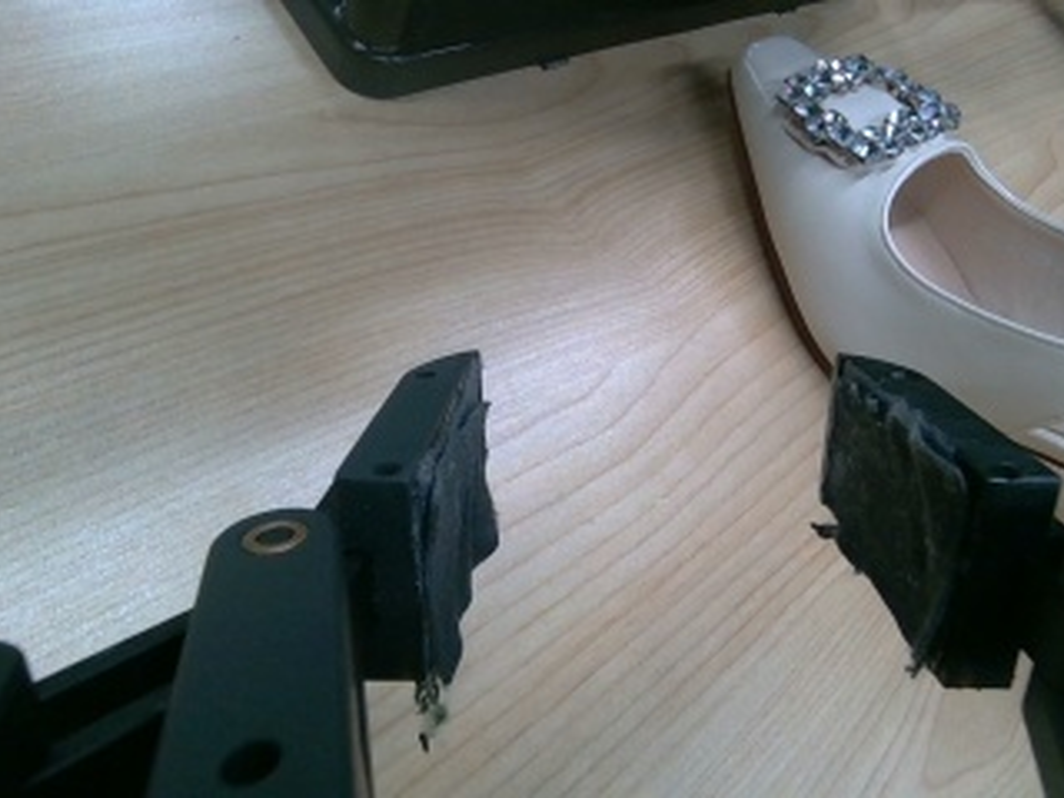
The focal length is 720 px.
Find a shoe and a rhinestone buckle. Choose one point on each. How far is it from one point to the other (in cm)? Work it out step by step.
Shoe: pixel (989, 324), depth ≈ 18.2 cm
Rhinestone buckle: pixel (926, 114), depth ≈ 21.7 cm
Offset across the image ≈ 6.7 cm
Depth offset = 21.7 - 18.2 = 3.5 cm
Total distance = sqrt(offset across the image^2 + depth offset^2) = sqrt(6.7^2 + 3.5^2) = 7.6 cm
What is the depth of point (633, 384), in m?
0.192
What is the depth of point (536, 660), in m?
0.153
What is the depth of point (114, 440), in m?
0.139
